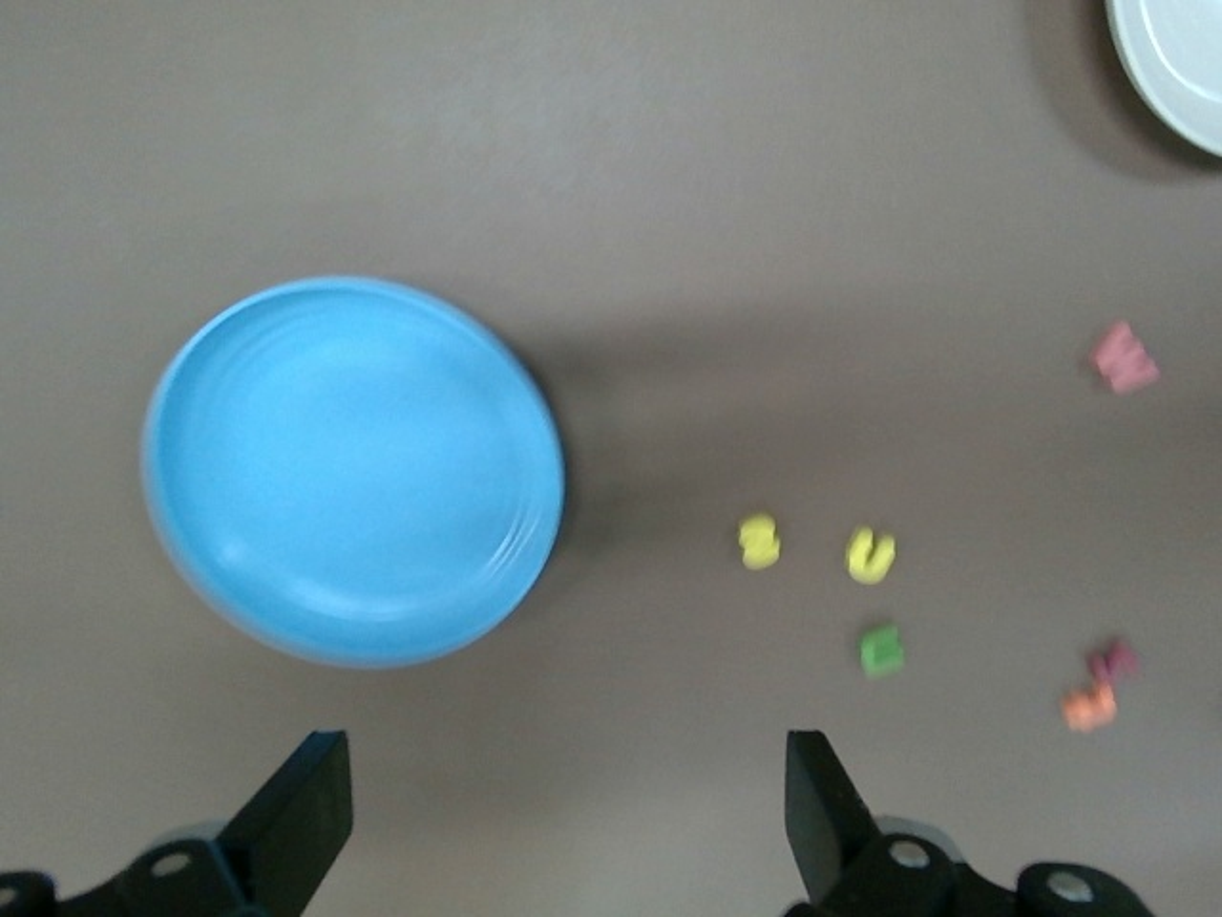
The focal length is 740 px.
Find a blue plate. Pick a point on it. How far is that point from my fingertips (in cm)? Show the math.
Where the fingertips would meet: at (570, 746), depth ~ 16.4 cm
Blue plate: at (354, 467), depth ~ 37.3 cm
Ahead = object depth - fingertip depth = 37.3 - 16.4 = 20.9 cm
Right of the fingertips ~ -12.2 cm
Down from the fingertips ~ -6.2 cm
Total distance = sqrt(ahead**2 + right**2 + down**2) = sqrt(20.9**2 + (-12.2)**2 + (-6.2)**2) = 25.0 cm
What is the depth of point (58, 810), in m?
0.432
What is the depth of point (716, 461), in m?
0.394
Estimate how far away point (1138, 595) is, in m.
0.441
